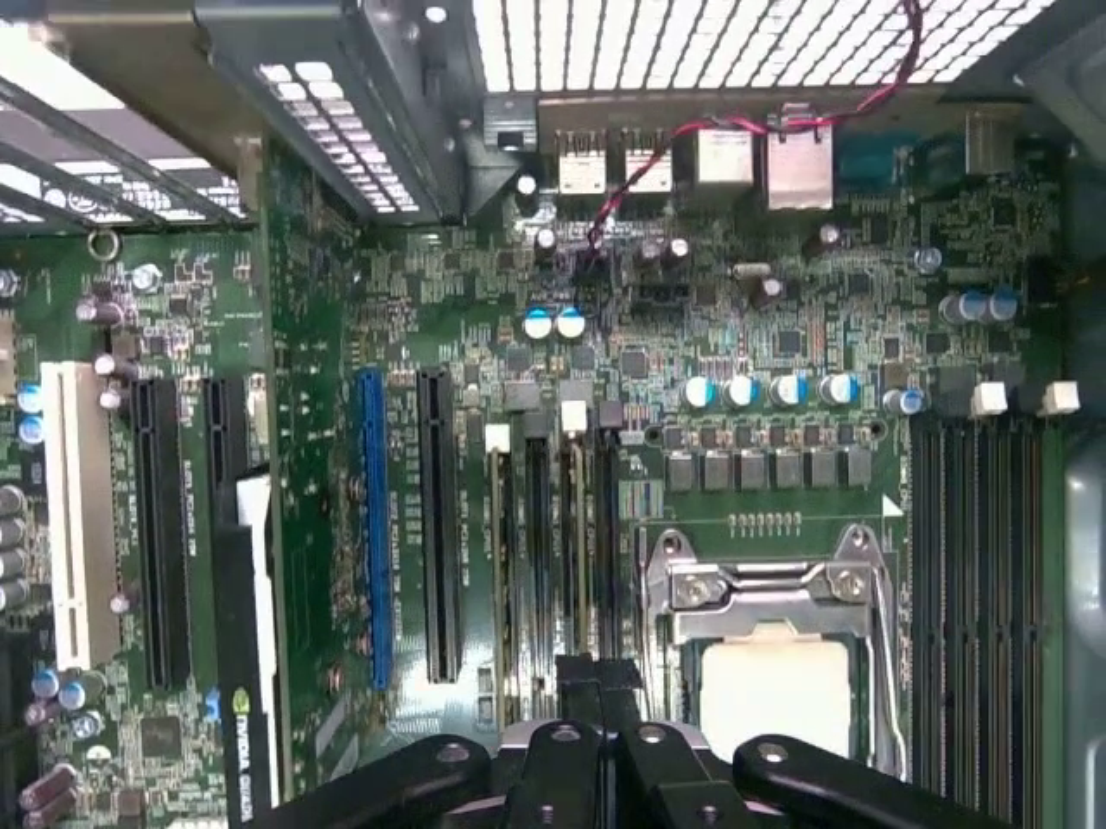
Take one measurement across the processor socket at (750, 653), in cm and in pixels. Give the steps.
Physical size ~ 7.2 cm
Edges: (646, 656), (892, 649)
Size in the image = sqrt((892 - 646)**2 + (656 - 649)**2) = 246 px
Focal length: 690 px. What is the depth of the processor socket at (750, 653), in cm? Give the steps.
Depth = focal length * physical size / size in the image = 690 * 7.2 / 246 = 20.2 cm
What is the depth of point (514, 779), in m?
0.104
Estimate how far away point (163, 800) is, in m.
0.204
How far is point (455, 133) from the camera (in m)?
0.176
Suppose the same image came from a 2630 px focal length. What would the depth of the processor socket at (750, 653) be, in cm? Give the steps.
Depth = focal length * physical size / size in the image = 2630 * 7.2 / 246 = 77.0 cm
